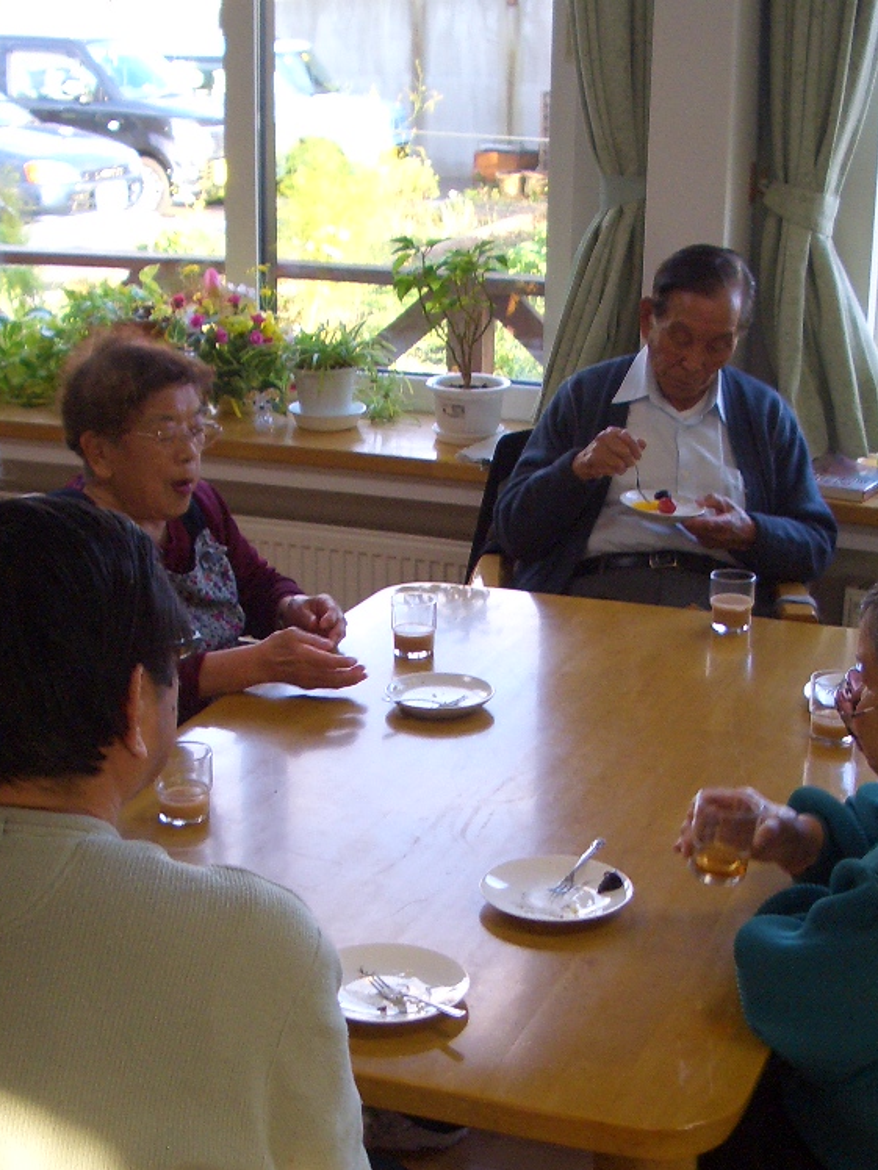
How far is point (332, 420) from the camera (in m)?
4.668
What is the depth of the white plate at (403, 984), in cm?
182.4
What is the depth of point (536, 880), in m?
2.027
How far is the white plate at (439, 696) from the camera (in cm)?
266.0
